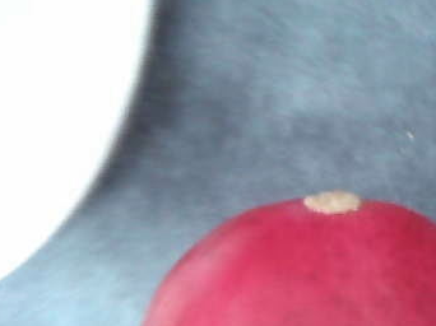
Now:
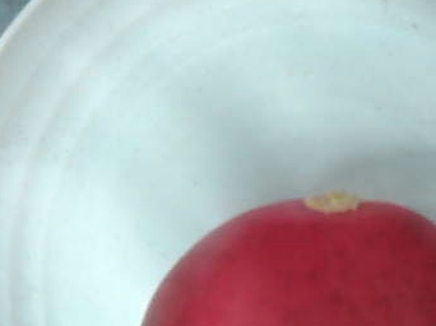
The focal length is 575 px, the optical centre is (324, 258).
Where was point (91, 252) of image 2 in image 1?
out of view
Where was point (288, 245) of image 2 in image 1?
moved
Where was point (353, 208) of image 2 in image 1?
moved
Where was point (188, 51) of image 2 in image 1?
out of view
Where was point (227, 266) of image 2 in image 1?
moved
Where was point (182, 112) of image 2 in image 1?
out of view
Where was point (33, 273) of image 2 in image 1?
out of view
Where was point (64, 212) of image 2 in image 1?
out of view
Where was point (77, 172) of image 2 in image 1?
out of view
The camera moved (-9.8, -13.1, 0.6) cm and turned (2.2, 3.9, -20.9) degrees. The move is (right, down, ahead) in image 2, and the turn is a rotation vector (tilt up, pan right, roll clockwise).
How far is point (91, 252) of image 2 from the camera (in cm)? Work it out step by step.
Same point in image 1: out of view, so can't triangulate
Depth ≈ 16.8 cm
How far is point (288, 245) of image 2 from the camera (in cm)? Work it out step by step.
Same point in image 1: it moved, so can't triangulate
Depth ≈ 9.4 cm
